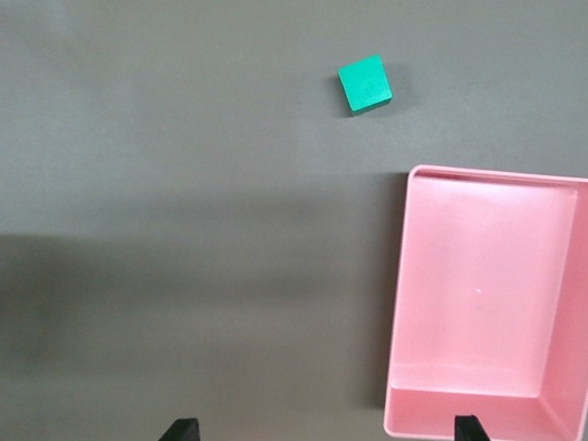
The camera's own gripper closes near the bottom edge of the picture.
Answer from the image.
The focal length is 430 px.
**Camera view: the green cube at (365, 82) left or right of the gripper?**
right

**In gripper-forward terms, how far away is the green cube at (365, 82) from the tips? In millimetres, please.**
approx. 340 millimeters

**On the wrist camera, does the arm need to shift up or down to be pointed dead at the green cube at (365, 82)?**
up

